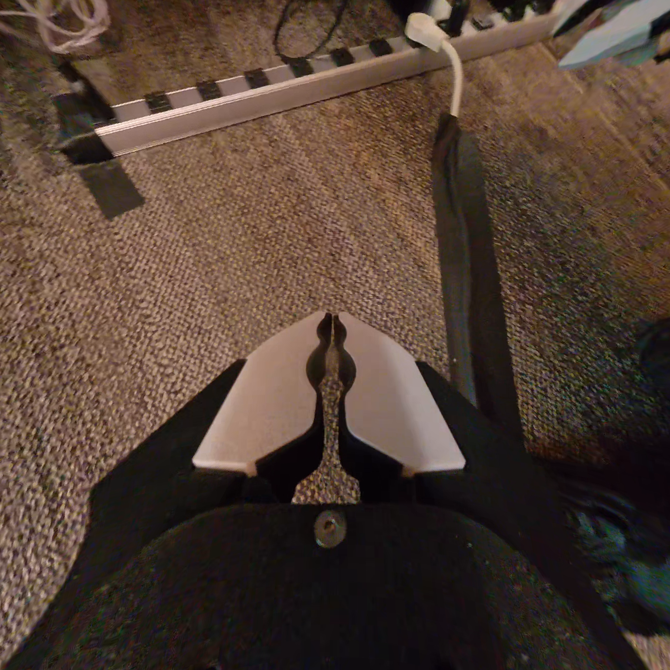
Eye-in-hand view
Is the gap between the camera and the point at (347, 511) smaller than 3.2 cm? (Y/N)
N
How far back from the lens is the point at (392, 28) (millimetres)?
The camera is 474 mm from the point at (392, 28).
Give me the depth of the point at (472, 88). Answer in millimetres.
The depth is 453 mm.
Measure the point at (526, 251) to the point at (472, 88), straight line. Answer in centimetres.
Just about 29.5 cm.
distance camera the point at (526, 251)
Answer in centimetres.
38.0 cm or so.
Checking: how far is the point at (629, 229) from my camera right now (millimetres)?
408 mm, roughly.
